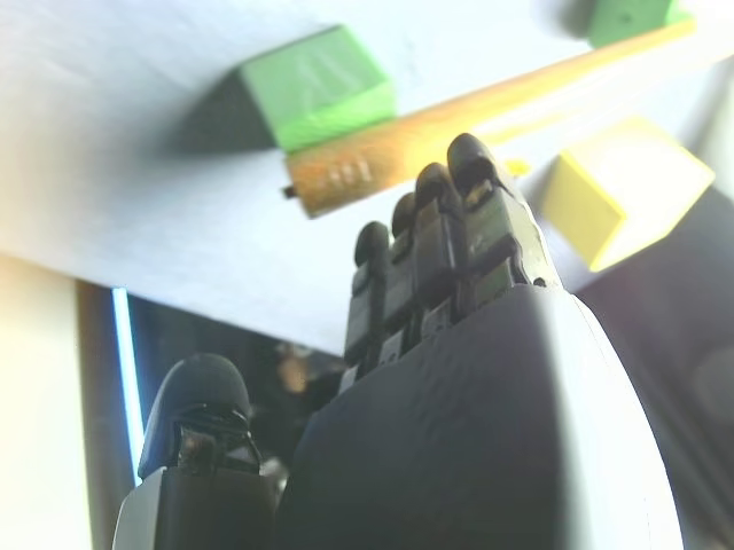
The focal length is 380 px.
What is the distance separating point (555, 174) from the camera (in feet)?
1.325

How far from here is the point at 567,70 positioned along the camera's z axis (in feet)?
0.630

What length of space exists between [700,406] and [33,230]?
1.004 metres

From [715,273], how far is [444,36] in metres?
0.813

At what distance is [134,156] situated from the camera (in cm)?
20.8

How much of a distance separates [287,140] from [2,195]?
0.159m

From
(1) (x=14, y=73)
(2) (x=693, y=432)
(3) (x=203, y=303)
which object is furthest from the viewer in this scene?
(2) (x=693, y=432)

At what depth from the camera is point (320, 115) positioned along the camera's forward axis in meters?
0.167

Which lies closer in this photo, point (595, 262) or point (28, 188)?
point (28, 188)

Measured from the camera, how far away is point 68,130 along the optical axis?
0.184 meters

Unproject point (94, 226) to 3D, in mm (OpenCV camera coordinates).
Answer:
(-183, -41, 230)

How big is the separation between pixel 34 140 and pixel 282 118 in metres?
0.127

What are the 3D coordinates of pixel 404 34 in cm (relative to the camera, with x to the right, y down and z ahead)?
(0.7, -15.3, 22.2)

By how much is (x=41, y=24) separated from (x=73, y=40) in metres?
0.011

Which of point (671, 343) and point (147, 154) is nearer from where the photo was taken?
point (147, 154)

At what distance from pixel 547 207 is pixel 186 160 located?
14.86 inches

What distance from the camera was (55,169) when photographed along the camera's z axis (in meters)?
0.195

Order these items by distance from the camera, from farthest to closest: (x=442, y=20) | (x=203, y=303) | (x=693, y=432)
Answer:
(x=693, y=432)
(x=203, y=303)
(x=442, y=20)

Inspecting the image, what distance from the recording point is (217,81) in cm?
19.8

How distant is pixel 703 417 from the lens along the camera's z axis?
2.388ft

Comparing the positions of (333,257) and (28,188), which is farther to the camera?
(333,257)

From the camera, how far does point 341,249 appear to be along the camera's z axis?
359mm

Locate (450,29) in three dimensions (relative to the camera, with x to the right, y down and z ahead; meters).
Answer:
(0.035, -0.163, 0.232)
